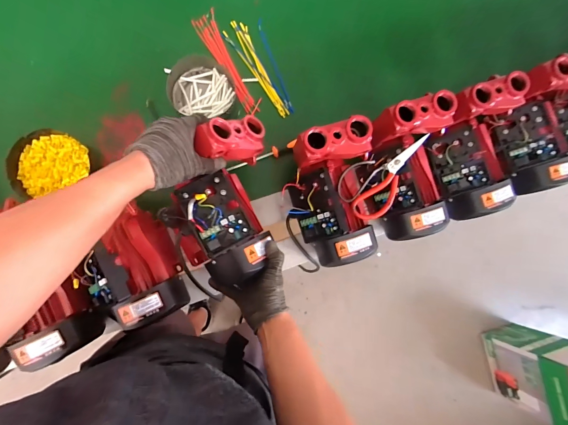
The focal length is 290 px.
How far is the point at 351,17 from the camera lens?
0.743 metres

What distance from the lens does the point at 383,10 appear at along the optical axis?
28.49 inches

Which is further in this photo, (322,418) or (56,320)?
(56,320)

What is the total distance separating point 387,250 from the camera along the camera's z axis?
4.540ft

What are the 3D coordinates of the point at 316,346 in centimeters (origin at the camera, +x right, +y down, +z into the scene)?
(14.5, 60.5, 132.5)

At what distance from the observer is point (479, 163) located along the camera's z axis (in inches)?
22.29

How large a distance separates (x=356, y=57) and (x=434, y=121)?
14.47 inches

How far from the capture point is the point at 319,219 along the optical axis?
1.768 feet

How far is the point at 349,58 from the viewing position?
30.15 inches

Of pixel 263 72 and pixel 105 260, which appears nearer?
pixel 105 260

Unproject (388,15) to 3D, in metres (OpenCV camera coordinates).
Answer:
(0.256, -0.485, 0.721)

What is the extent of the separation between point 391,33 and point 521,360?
135.1 cm

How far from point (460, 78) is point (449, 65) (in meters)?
0.040

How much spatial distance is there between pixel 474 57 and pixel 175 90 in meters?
0.663

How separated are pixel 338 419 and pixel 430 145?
0.519m

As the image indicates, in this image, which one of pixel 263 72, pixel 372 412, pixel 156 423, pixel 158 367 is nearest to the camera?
pixel 156 423

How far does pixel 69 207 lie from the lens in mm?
294

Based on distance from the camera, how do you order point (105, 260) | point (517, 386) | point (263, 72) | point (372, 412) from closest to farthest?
point (105, 260) < point (263, 72) < point (517, 386) < point (372, 412)

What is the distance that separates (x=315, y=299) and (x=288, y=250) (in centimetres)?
77.8

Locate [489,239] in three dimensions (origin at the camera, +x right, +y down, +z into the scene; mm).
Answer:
(1012, 131, 1448)

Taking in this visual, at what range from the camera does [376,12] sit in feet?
2.388

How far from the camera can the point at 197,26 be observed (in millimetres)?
644
